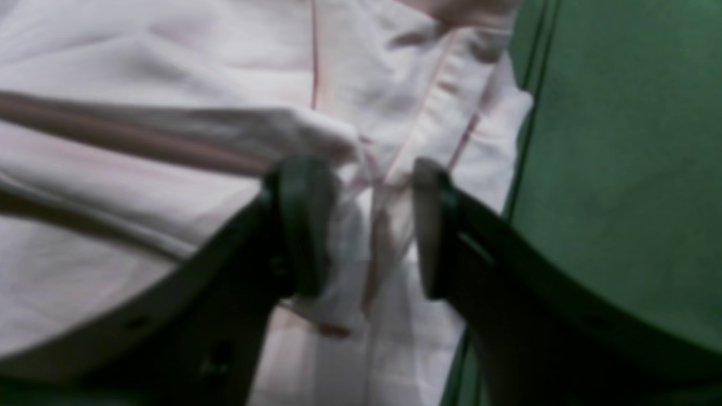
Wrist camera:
Operator: The spot at pixel (688, 276) — depth? Roughly is fine.
Robot: Looks like 14 centimeters.
Operator: Depth estimate for the t-shirt at (130, 79), please. Roughly is fine.
Robot: 11 centimeters from the camera.
Operator: Can you tell me whether the spot at pixel (70, 133) or the green cloth at (646, 139) is closer to the camera?
Robot: Closer: the spot at pixel (70, 133)
Operator: How far off is the spot at pixel (662, 56) from whoever took this picture? Roughly is fine.
Robot: I'd estimate 15 centimeters.
Operator: Find the distance between the green cloth at (646, 139) and the t-shirt at (130, 79). Roughly is fine.
Robot: Approximately 21 centimeters.
Operator: Find the real distance, not the image one, between the spot at pixel (503, 152) and the spot at pixel (227, 276). Roughly is fine.
Robot: Just about 10 centimeters.
